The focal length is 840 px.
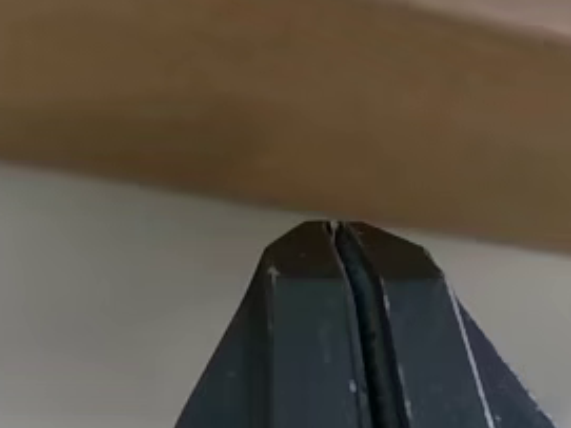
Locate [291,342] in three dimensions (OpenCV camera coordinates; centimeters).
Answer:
(0.0, 1.0, 6.6)

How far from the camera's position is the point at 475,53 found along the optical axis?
0.392 feet

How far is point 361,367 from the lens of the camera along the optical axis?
0.214 ft

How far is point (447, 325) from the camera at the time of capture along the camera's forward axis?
70 millimetres

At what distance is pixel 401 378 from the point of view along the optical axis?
64mm

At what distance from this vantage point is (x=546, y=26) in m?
0.117

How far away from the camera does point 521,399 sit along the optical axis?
0.065 m

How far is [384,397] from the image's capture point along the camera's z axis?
0.064 m

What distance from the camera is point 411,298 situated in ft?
0.235

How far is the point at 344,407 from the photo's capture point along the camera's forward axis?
0.061m
